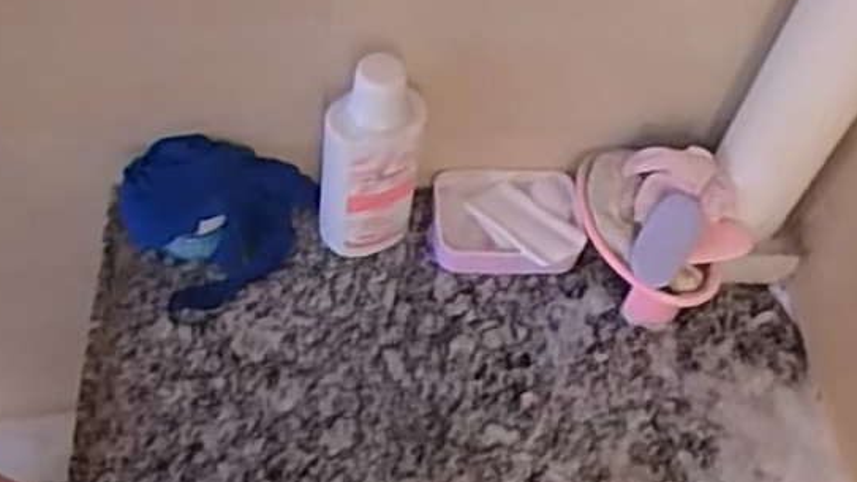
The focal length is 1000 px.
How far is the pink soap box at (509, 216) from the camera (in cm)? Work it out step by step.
Endpoints: (431, 237), (587, 237)
Physical size ≈ 13.9 cm
Apparent size = 587 - 431 = 156 px
Depth = focal length × physical size / apparent size = 1000 × 13.9 / 156 = 89.1 cm
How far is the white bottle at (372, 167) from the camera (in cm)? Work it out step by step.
Endpoints: (385, 51), (354, 258)
Physical size ≈ 16.9 cm
Apparent size = √((385 - 354)² + (258 - 51)²) = 209 px
Depth = focal length × physical size / apparent size = 1000 × 16.9 / 209 = 80.9 cm
